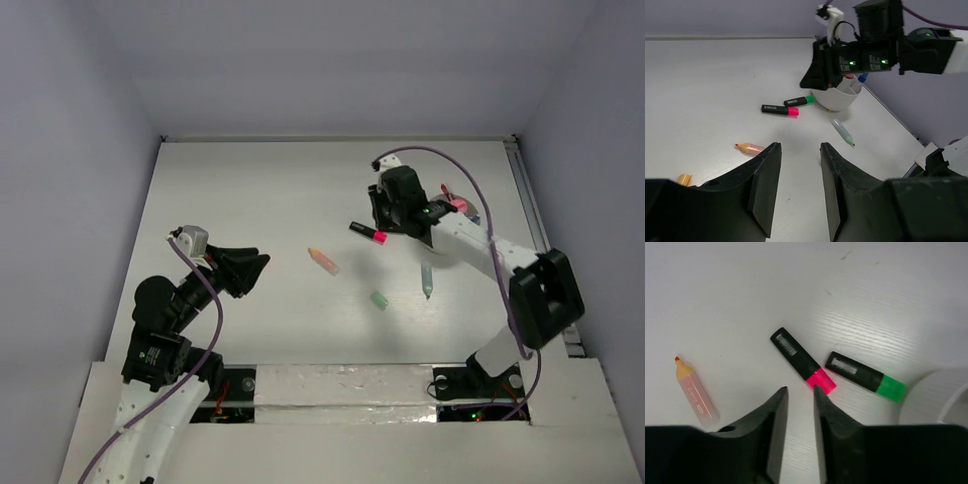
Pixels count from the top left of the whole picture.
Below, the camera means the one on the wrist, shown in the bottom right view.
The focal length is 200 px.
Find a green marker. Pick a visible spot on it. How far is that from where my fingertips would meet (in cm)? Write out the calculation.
Where the fingertips would meet: pixel (800, 390), depth ≈ 14.9 cm
Green marker: pixel (867, 376), depth ≈ 24.9 cm
Forward = object depth − fingertip depth = 24.9 − 14.9 = 10.0 cm
Right of the fingertips ≈ 8.0 cm
Down from the fingertips ≈ -0.4 cm
Total distance = √(forward² + right² + down²) = √(10.0² + 8.0² + (-0.4)²) = 12.8 cm
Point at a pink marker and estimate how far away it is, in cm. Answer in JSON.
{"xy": [803, 360], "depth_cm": 25.2}
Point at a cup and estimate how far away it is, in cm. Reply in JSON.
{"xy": [932, 393], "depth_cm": 19.8}
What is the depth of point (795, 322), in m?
0.265
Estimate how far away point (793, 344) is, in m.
0.253
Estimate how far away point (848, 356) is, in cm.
26.5
